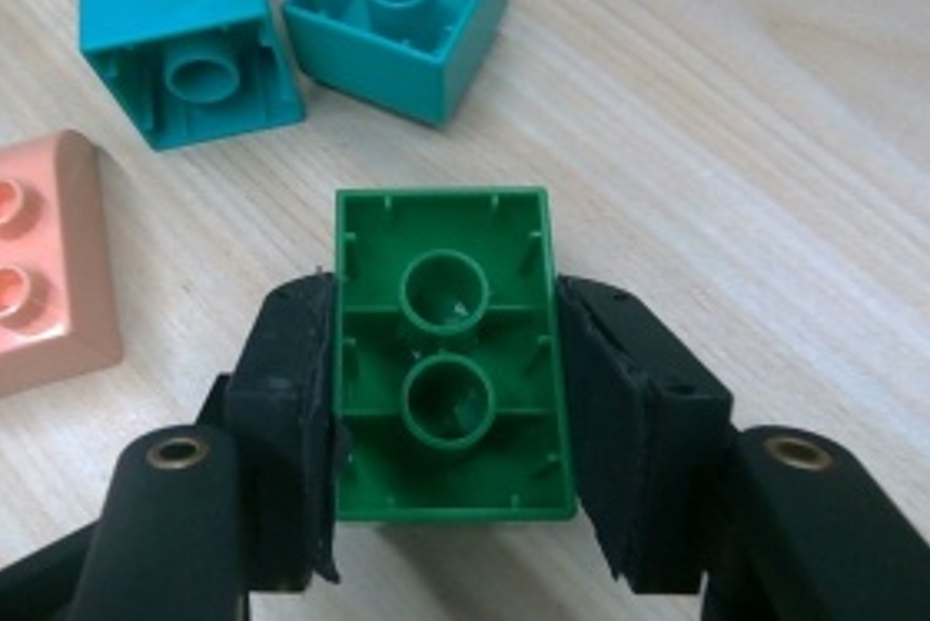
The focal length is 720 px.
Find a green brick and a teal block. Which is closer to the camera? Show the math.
Green brick: pixel (450, 403), depth ≈ 9.2 cm
Teal block: pixel (181, 44), depth ≈ 12.4 cm
Comparison: 9.2 < 12.4
Closer to the camera: green brick
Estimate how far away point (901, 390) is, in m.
0.117
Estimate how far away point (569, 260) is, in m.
0.130
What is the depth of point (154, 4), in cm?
11.9
